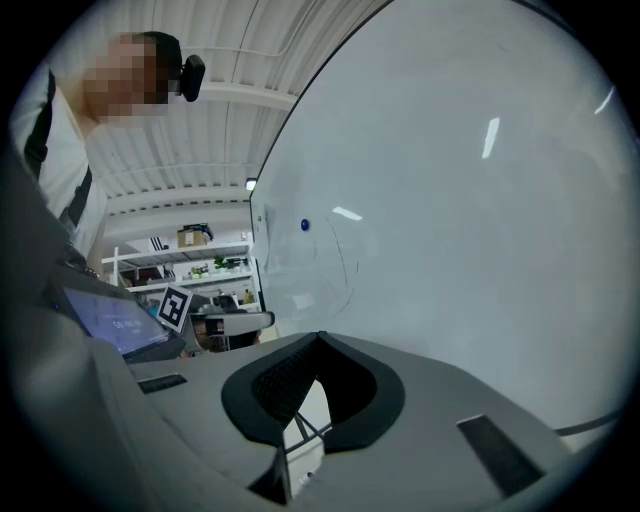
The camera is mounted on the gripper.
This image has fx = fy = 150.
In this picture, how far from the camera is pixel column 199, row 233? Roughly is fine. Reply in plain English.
The camera is 71 inches from pixel column 199, row 233.
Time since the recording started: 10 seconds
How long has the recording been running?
10 seconds.
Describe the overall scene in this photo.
This is a fisheye view of an indoor workspace, with a large whiteboard filling much of the right side. A person leans in at the left near a screen, and white shelves holding various items stand in the background. Part of a grey device with a dark central opening fills the bottom of the view.
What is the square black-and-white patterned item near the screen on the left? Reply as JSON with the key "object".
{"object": "printed fiducial marker"}
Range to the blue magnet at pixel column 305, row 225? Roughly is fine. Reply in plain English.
Roughly 15 inches.
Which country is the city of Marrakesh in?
Marrakesh is in Morocco.
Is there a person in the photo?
Yes, a person is visible at the upper left.
